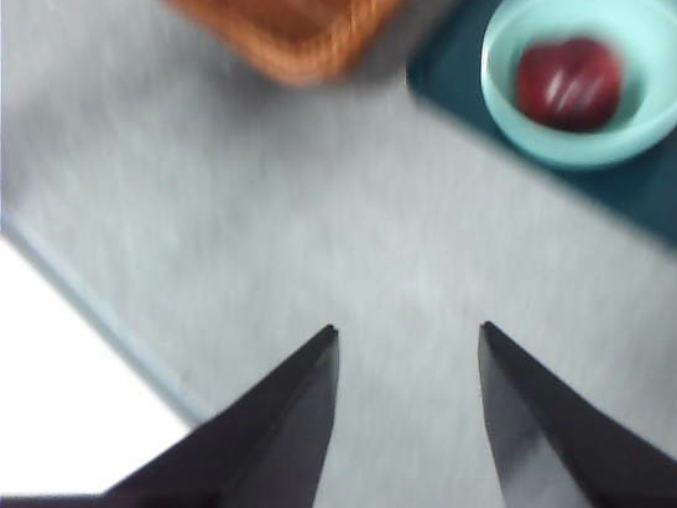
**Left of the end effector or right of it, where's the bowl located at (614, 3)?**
right

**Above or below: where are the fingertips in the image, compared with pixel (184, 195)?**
below

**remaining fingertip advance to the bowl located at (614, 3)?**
25.6 cm

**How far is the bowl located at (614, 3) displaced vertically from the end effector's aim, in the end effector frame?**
up by 6.6 cm

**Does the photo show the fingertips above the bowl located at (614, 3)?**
no

